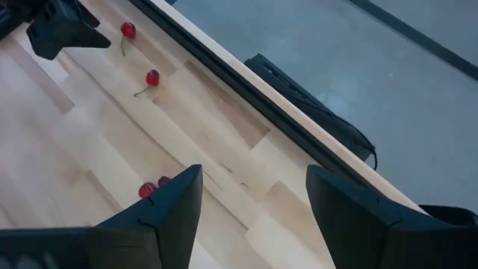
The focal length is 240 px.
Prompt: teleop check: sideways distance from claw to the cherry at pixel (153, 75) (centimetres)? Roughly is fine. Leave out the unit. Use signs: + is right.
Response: -14

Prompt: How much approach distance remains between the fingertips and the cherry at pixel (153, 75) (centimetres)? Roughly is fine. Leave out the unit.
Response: 28

